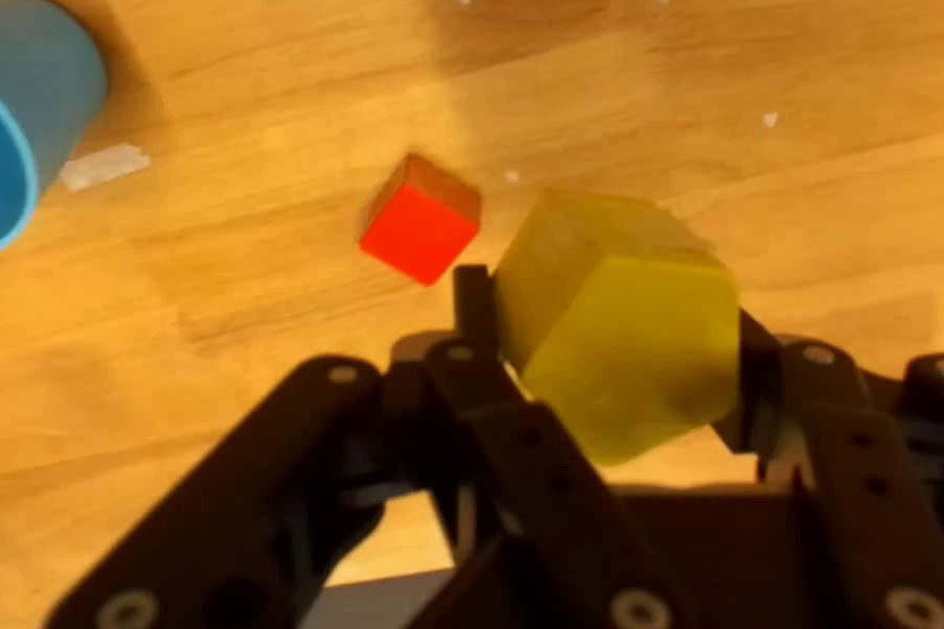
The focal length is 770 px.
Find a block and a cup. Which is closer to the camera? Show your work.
Block: pixel (638, 346), depth ~ 13.1 cm
Cup: pixel (13, 66), depth ~ 25.1 cm
Depths: 13.1 < 25.1
Closer: block
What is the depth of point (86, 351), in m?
0.393
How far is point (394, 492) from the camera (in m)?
0.121
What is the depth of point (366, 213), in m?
0.342
